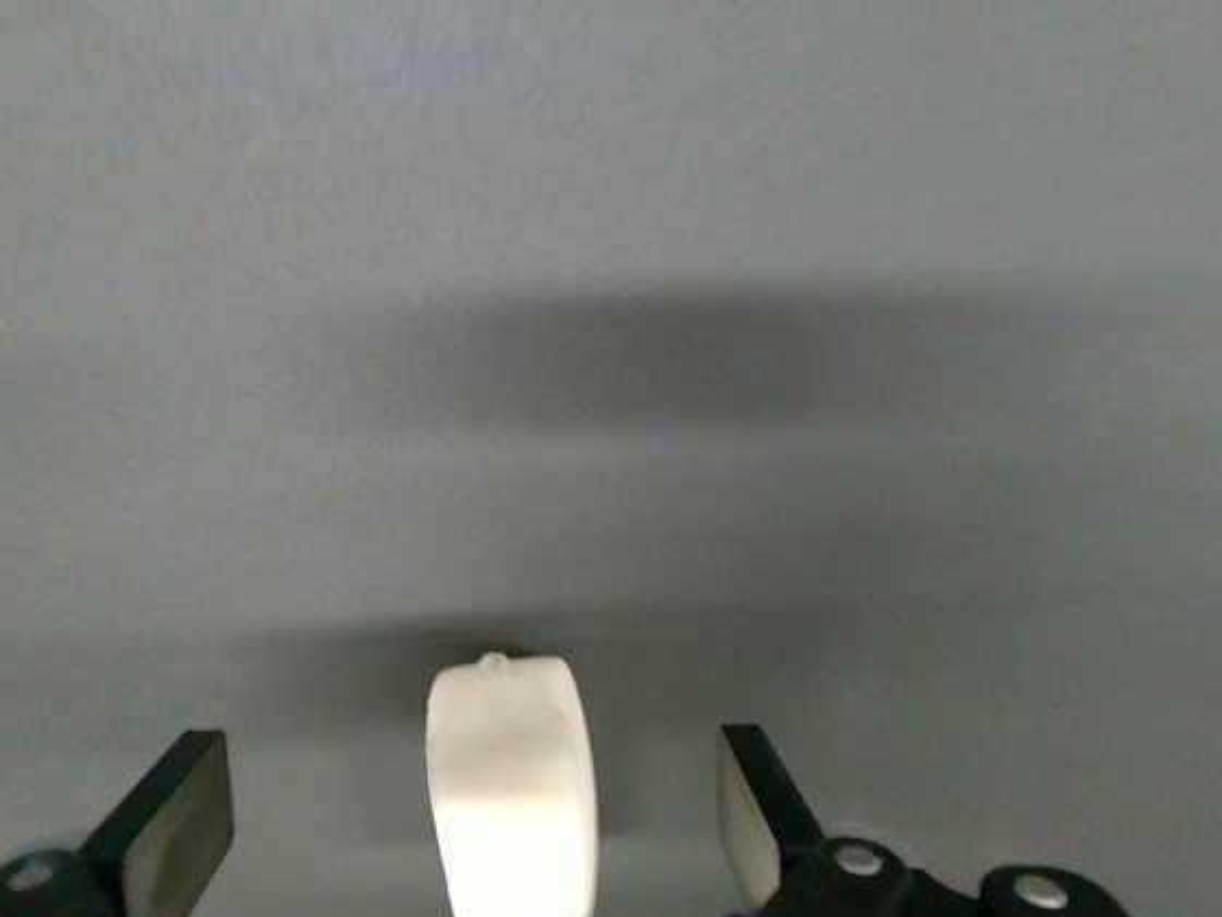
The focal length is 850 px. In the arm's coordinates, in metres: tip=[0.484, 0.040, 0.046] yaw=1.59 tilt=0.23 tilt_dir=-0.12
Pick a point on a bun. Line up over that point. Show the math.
Bun: pixel (513, 800)
Spot straight below the gripper: (486, 713)
Offset right in the image ≈ 0.006 m
Offset up in the image ≈ -0.012 m
Image right, in the arm's axes = (cos(yaw), sin(yaw)) = (cos(1.59), sin(1.59)) = (-0.019, 1.000)
Image up, in the arm's axes = (-sin(yaw), cos(yaw)) = (-1.000, -0.019)
Move = offset right * image right + offset up * image up = 0.006 * (-0.019, 1.000) + (-0.012) * (-1.000, -0.019) = (0.012, 0.006) m
Target = tip + move = (0.484, 0.040) + (0.012, 0.006) = (0.496, 0.046) m
Distance to move = sqrt(0.012^2 + 0.006^2) = 0.013 m
Lined up already (within 0.02 m)? 0.013 < 0.02, so yes
